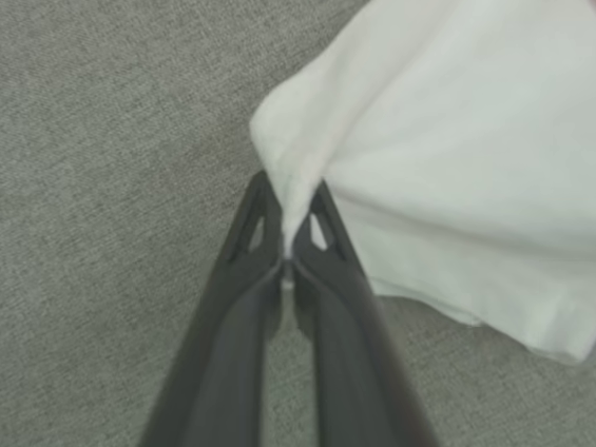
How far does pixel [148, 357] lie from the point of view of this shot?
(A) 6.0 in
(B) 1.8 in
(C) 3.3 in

A

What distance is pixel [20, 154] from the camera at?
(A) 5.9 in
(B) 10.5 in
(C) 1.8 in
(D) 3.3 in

A

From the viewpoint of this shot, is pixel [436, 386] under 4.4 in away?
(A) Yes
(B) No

B

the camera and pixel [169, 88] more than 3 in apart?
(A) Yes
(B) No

A

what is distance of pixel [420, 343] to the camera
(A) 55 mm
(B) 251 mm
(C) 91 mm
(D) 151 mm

D

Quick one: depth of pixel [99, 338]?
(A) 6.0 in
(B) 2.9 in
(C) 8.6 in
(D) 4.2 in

A

